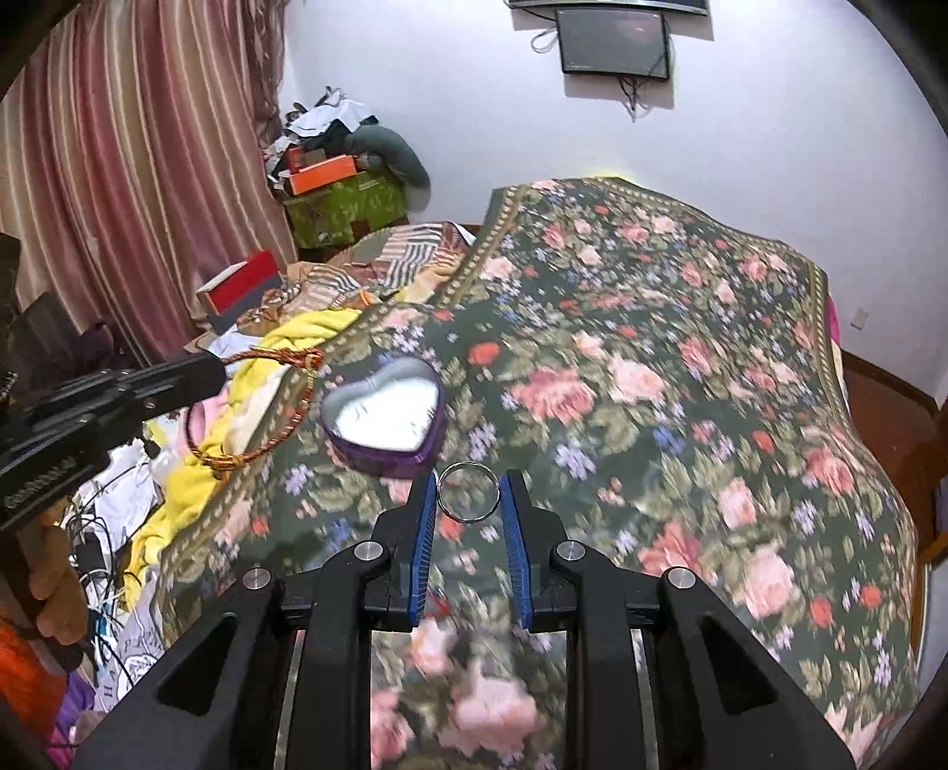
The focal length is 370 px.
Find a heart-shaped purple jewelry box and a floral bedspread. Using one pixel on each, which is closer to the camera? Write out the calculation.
Heart-shaped purple jewelry box: pixel (390, 464), depth ≈ 24.9 cm
Floral bedspread: pixel (623, 349), depth ≈ 30.9 cm
Depths: 24.9 < 30.9
Closer to the camera: heart-shaped purple jewelry box
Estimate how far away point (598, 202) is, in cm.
62.5
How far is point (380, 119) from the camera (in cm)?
139.1
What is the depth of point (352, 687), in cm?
4.2
